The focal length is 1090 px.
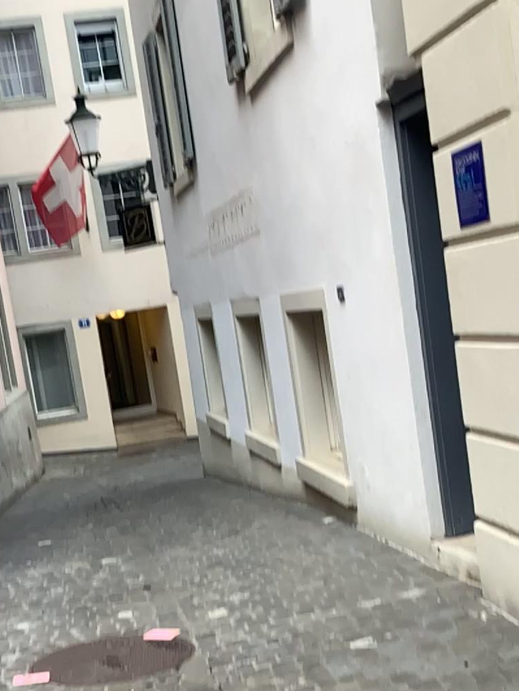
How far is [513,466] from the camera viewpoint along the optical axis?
13.1 ft

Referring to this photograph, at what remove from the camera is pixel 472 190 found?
4077 mm

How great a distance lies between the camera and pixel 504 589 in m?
4.20

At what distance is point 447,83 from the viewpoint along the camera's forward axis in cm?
414

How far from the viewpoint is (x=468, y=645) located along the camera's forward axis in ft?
13.0

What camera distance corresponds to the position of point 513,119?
12.2 feet

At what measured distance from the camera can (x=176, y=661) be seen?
438 centimetres

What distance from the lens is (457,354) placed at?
4.42 metres

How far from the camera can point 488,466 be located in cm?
422
